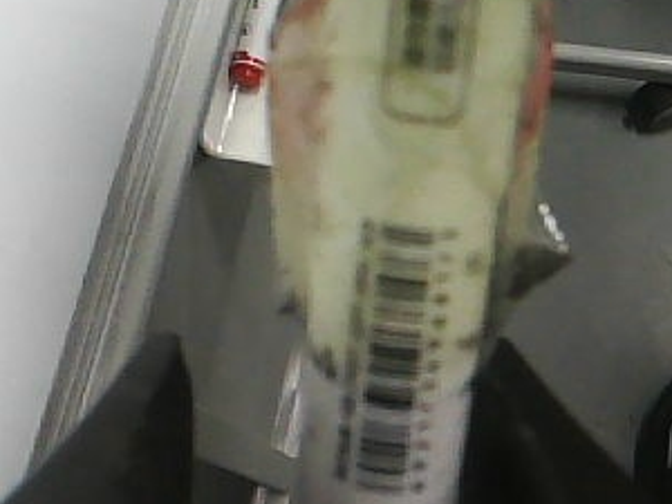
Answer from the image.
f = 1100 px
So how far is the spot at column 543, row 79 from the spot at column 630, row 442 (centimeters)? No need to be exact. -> My estimate is 104 cm.
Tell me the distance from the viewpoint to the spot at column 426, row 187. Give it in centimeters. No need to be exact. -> 8 cm.
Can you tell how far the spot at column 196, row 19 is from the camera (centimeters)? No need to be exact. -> It's 31 cm away.
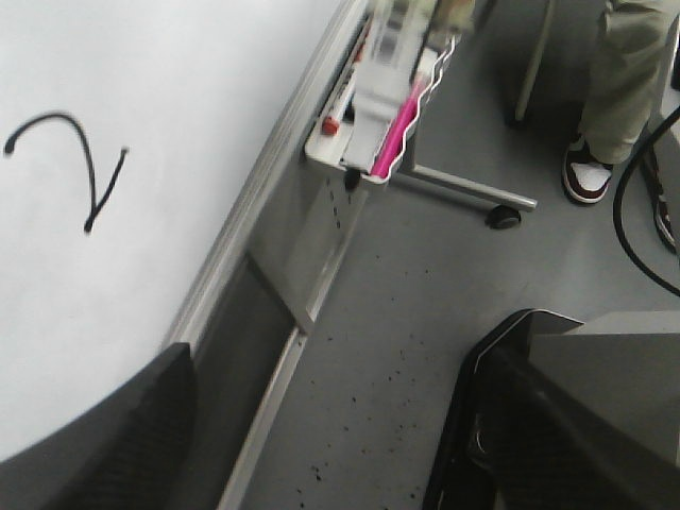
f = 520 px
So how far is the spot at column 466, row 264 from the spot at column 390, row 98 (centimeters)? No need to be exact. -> My estimate is 106 cm.
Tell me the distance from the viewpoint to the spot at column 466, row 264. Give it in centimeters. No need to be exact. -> 115 cm.
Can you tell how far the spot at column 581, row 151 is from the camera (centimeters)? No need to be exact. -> It's 118 cm away.
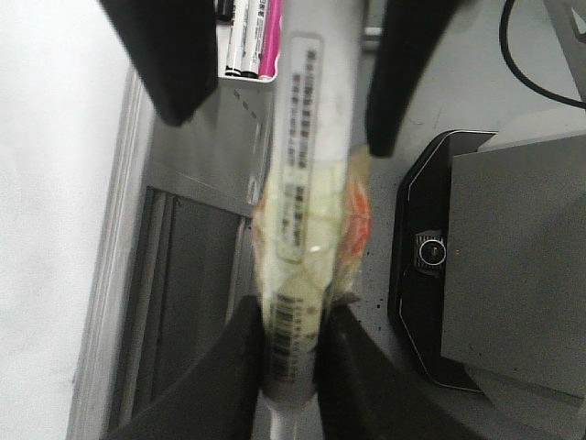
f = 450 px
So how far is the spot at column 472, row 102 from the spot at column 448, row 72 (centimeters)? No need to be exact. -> My estimate is 9 cm.
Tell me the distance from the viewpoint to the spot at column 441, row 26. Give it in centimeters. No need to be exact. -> 7 cm.
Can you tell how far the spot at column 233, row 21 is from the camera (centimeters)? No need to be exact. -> It's 43 cm away.
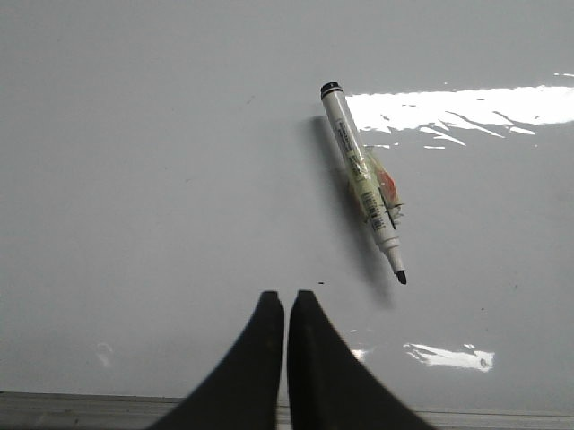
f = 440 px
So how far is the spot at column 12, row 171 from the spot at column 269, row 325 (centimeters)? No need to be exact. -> My estimate is 28 cm.
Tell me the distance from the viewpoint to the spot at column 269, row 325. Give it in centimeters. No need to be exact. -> 9 cm.
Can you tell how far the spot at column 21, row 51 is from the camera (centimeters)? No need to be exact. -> It's 33 cm away.
